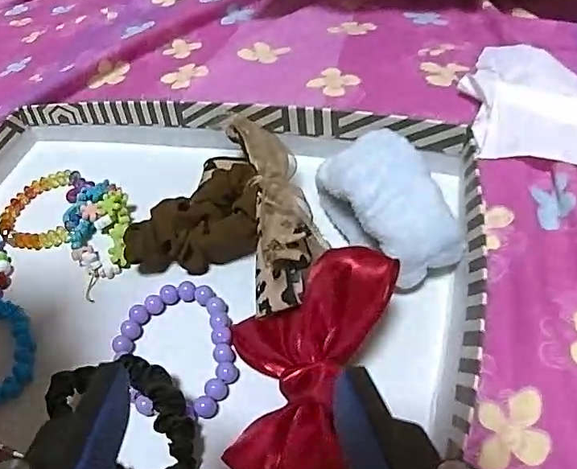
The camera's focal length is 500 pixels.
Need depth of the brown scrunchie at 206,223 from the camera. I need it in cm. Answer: 25.2 centimeters
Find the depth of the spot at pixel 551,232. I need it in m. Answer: 0.251 meters
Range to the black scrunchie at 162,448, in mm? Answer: 190 millimeters
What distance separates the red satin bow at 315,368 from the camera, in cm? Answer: 18.8 centimeters
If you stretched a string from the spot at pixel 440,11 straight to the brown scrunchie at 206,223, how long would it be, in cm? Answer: 37.0 centimeters
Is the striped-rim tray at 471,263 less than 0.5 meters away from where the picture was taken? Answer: Yes
